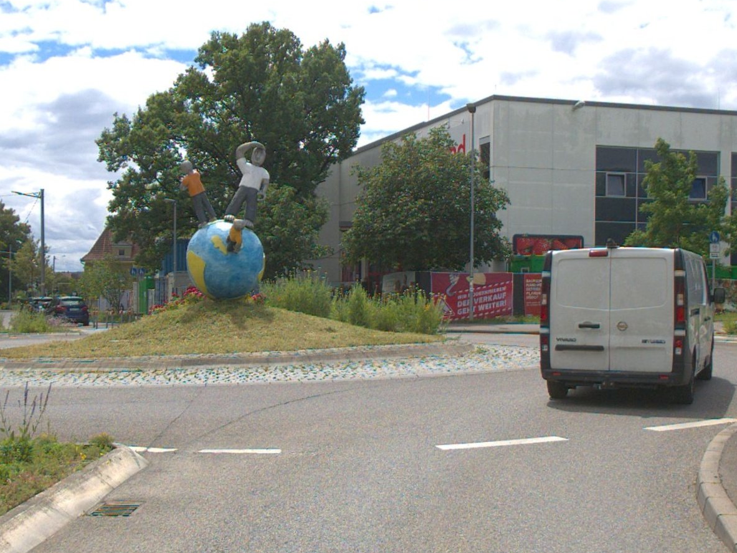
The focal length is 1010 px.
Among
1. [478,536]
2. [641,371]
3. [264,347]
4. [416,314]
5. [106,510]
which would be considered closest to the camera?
[478,536]

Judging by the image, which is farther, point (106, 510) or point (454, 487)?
point (454, 487)

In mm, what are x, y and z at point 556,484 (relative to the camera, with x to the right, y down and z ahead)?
(1463, 1544, 7931)

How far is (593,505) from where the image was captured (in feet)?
23.4

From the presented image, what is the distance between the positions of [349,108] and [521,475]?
51451mm

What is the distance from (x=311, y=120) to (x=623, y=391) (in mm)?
47300

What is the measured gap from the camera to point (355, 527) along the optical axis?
6.52 metres

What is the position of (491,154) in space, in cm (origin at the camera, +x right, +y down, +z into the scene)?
(593, -560, 4933)

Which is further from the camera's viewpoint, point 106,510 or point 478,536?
point 106,510

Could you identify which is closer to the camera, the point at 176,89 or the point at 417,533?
the point at 417,533

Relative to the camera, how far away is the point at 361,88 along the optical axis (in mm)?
60542

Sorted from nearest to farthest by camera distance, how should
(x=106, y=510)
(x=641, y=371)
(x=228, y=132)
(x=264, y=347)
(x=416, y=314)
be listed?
(x=106, y=510) < (x=641, y=371) < (x=264, y=347) < (x=416, y=314) < (x=228, y=132)

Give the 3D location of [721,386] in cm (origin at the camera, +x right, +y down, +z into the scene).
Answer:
(514, 152, 1496)

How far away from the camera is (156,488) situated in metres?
7.72

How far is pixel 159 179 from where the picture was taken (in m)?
59.3

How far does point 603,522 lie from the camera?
6.68m

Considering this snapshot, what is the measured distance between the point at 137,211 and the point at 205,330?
41.7 m

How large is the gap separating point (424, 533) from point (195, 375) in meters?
10.6

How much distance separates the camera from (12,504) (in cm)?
654

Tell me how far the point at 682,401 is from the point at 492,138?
3745 cm

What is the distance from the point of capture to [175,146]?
65.7 m

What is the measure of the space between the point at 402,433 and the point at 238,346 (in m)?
8.86

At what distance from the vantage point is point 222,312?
22096 mm
